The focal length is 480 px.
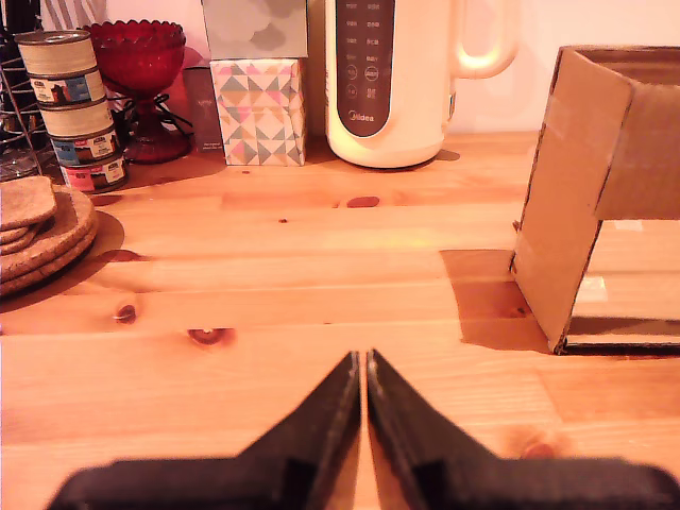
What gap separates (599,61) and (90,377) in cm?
39.8

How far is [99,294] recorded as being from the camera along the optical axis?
39.2 centimetres

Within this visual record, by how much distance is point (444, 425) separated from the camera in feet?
0.284

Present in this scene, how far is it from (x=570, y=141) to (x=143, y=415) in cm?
31.7

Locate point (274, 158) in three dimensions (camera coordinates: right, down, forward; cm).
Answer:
(-8.7, -12.8, 60.8)

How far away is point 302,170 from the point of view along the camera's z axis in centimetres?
59.9

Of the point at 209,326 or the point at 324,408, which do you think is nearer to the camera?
the point at 324,408

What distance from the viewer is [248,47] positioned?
536 millimetres

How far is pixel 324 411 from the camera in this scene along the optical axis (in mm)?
92

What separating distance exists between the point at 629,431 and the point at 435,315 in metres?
0.140

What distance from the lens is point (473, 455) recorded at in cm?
7.6

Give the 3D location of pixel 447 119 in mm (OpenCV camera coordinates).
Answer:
(128, -171, 589)

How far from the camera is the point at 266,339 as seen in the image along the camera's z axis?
0.344 meters

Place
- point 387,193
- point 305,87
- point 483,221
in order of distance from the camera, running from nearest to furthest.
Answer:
point 483,221 → point 387,193 → point 305,87

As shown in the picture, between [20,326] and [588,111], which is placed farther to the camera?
[20,326]

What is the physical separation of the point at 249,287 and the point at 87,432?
0.156m

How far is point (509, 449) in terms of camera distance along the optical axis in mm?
266
